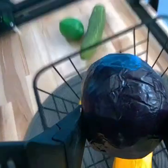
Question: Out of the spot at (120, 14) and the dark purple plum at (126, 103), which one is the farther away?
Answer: spot at (120, 14)

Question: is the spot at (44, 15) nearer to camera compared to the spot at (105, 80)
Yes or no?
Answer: No.

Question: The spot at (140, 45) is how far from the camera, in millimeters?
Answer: 352

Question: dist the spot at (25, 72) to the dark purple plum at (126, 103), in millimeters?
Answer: 373

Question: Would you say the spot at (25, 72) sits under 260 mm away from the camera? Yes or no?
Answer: No.

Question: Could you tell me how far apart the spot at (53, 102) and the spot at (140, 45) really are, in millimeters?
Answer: 241

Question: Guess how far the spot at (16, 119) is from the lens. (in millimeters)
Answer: 353

